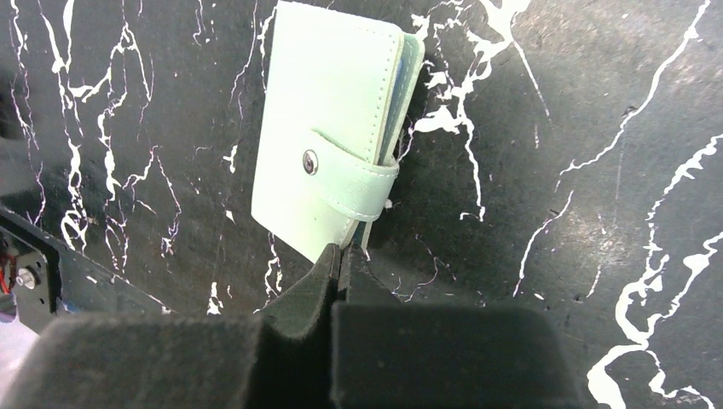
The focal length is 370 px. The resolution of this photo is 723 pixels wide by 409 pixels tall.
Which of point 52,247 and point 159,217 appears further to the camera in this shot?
point 52,247

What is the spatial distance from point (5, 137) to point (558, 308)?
0.38 meters

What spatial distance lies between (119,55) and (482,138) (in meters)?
0.21

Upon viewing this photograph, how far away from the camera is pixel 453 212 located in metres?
0.17

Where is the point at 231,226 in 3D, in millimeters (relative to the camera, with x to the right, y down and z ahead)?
(-77, 11, 219)

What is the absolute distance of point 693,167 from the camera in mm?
131

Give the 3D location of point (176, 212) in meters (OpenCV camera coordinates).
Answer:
(-0.117, 0.003, 0.232)

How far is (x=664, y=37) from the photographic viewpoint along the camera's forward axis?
0.403ft

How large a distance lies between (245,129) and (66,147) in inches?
6.06

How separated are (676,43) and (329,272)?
137 millimetres

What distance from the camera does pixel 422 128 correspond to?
161 mm

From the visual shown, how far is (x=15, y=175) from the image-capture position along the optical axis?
11.18 inches

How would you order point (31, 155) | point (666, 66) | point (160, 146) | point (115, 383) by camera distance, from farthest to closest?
point (31, 155) → point (160, 146) → point (666, 66) → point (115, 383)

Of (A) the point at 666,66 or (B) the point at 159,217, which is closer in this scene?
(A) the point at 666,66

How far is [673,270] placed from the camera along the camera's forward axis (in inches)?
5.62

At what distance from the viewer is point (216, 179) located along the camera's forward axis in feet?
0.69

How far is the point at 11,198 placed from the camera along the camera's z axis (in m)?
0.30

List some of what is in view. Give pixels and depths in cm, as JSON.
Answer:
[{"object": "snapped-shut card holder", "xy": [327, 128], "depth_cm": 15.0}]
